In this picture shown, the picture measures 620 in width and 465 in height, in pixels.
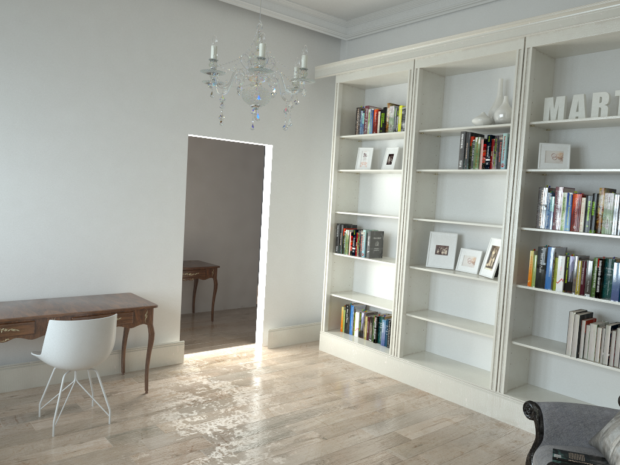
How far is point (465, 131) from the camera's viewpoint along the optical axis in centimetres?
413

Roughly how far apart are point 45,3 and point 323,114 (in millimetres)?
2729

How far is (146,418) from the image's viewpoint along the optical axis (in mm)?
3550

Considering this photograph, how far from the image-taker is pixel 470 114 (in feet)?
14.7

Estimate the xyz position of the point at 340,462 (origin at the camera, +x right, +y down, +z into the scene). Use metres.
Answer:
(0.18, 1.33, 3.10)

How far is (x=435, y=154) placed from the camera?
4679 millimetres

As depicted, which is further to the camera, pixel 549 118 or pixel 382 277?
pixel 382 277

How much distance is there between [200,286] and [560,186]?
4359mm

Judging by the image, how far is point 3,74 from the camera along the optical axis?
374cm

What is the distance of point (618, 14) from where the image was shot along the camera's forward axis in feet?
10.6

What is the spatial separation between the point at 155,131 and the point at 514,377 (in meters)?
3.43

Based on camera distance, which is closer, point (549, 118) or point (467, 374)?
point (549, 118)

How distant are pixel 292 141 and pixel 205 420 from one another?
113 inches

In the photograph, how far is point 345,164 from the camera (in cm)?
533

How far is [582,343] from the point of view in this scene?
3480 millimetres

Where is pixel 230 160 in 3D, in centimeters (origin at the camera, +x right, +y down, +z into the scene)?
(-100, -92, 682)

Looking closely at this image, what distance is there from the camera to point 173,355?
4654 mm

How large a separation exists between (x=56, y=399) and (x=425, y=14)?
432 cm

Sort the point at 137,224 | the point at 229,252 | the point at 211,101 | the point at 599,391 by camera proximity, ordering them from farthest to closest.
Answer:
the point at 229,252
the point at 211,101
the point at 137,224
the point at 599,391

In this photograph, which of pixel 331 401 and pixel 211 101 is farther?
pixel 211 101

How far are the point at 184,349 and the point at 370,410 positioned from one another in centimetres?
207

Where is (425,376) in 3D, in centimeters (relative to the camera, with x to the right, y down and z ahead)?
(94, 117, 435)

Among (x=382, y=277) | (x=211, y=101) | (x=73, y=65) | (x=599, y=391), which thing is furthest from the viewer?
(x=382, y=277)
